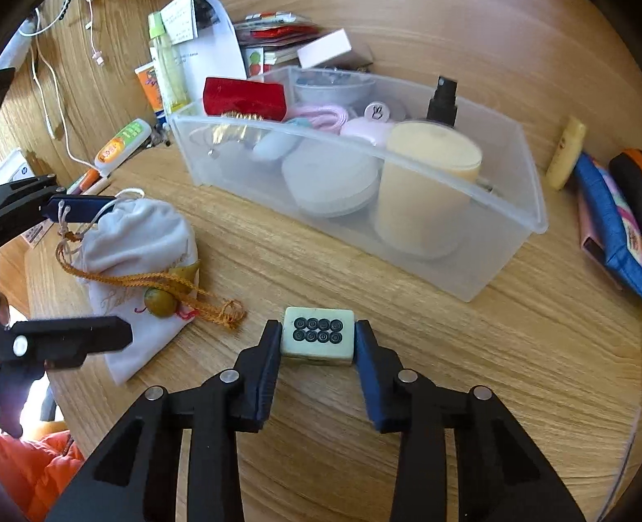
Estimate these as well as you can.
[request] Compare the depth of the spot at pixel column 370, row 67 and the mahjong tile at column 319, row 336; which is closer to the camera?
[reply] The mahjong tile at column 319, row 336, by the look of it.
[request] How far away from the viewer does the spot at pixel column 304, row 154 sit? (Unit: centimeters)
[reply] Around 12.4 cm.
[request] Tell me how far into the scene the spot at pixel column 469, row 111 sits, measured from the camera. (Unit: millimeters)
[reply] Estimated at 170 mm.
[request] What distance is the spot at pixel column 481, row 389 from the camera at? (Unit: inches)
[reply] Close to 2.5 in.
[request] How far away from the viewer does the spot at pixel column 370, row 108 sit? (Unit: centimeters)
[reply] Around 17.7 cm.
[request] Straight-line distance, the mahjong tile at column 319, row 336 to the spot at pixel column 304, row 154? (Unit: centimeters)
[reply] Roughly 9.1 cm in a straight line.
